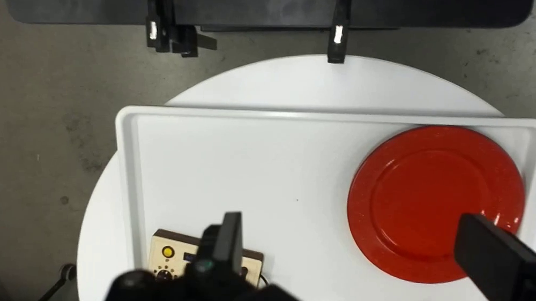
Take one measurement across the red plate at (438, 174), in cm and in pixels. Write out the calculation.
Real size ≈ 26.4 cm
Edge pixels: (367, 258), (497, 145)
Size in pixels = √((497 - 367)² + (258 - 145)²) = 172 px
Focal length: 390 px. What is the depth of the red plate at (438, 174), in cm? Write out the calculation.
Depth = focal length × real size / size in pixels = 390 × 26.4 / 172 = 59.9 cm
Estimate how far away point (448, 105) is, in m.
0.59
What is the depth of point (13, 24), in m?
1.48
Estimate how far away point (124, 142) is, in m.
0.66
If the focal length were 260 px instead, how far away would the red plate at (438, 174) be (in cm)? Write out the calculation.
Depth = focal length × real size / size in pixels = 260 × 26.4 / 172 = 39.9 cm
